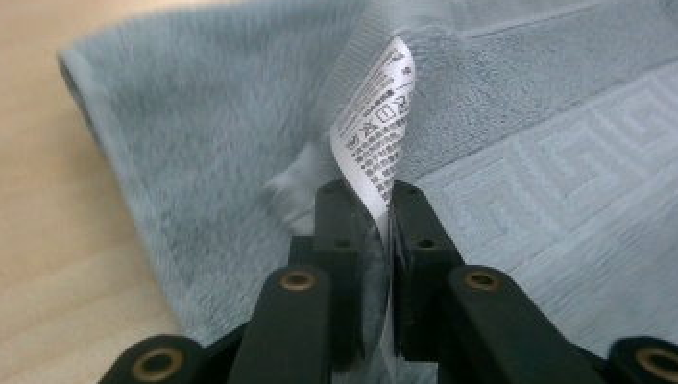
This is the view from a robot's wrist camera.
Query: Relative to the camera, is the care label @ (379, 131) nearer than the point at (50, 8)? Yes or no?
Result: Yes
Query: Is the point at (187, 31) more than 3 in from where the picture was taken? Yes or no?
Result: Yes
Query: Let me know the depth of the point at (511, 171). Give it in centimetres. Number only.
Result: 16.0
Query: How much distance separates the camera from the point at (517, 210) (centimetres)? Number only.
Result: 14.8
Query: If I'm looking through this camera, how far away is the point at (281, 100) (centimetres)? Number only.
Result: 13.4
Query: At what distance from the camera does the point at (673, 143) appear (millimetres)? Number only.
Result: 199
